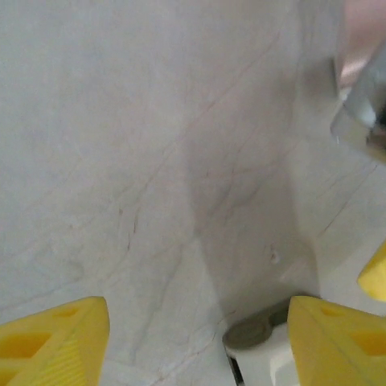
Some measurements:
Pixel x=178, y=315 sits 16.6 cm from the camera.
A straight line from pixel x=178, y=315 to pixel x=141, y=239 would be 4.5 cm long.
Of pixel x=341, y=90 and pixel x=141, y=239, the one sitting further away is pixel x=341, y=90.
From where the picture was taken, the desk near x=64, y=121 is about 15.7 cm away.
The camera's distance to pixel x=173, y=129 comes out to 16.9 cm.
As the crow flies, the desk near x=64, y=121 to pixel x=344, y=55 is 15.6 cm.
From pixel x=260, y=15 to pixel x=341, y=90 it is 6.7 cm.
